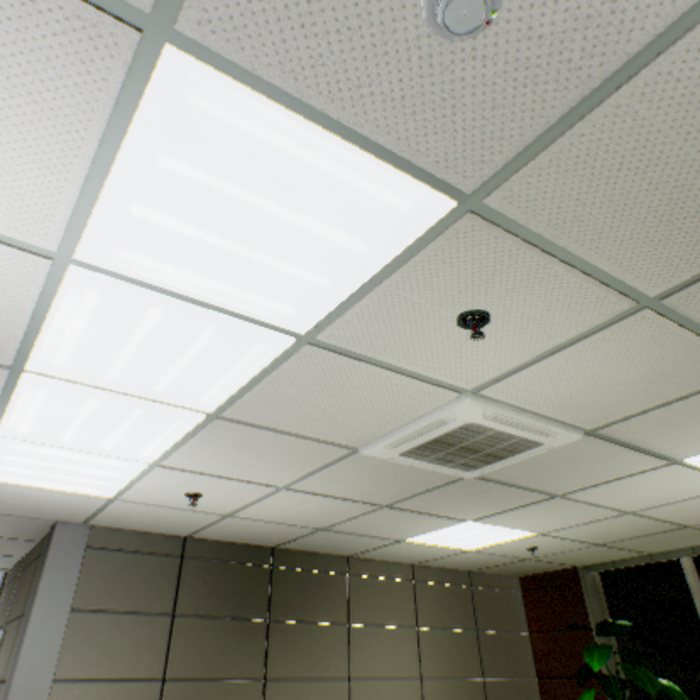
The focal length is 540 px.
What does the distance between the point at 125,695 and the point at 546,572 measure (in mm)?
5498

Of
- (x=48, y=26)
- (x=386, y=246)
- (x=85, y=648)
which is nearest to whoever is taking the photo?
(x=48, y=26)

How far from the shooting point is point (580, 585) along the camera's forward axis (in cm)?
746

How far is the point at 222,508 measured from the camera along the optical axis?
189 inches

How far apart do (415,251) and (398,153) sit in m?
0.46

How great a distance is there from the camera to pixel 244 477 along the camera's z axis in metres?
4.07

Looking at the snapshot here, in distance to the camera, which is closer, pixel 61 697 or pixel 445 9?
pixel 445 9

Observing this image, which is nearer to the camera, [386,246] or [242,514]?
[386,246]

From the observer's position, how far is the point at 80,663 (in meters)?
4.82

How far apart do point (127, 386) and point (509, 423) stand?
6.78 feet

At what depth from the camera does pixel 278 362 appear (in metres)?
2.59

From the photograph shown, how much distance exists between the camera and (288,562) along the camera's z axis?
6263 mm

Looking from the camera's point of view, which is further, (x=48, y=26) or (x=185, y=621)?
(x=185, y=621)

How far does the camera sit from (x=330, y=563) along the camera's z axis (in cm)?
656

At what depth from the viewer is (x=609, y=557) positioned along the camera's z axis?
6.99 metres

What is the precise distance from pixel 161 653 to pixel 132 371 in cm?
374

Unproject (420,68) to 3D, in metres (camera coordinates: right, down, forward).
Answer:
(0.17, -0.70, 1.27)

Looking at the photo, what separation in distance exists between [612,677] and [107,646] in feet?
17.3

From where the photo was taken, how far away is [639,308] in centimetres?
224

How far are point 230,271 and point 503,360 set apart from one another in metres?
1.36

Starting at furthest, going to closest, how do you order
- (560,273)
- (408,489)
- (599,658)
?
(599,658), (408,489), (560,273)

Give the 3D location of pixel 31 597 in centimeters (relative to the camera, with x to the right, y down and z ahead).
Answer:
(-280, 214, 497)

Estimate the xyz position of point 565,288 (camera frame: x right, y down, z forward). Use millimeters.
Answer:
(830, -247, 2085)
